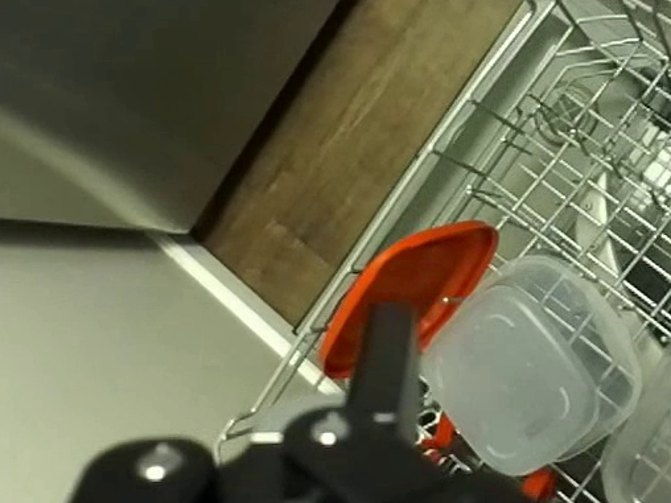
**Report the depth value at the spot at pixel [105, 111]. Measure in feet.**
4

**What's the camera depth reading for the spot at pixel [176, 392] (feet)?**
4

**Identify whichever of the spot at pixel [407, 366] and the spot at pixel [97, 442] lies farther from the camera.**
spot at pixel [97, 442]

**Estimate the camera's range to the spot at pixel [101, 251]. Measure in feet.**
5

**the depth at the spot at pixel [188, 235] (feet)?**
5

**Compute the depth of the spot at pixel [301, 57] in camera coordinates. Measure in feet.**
5

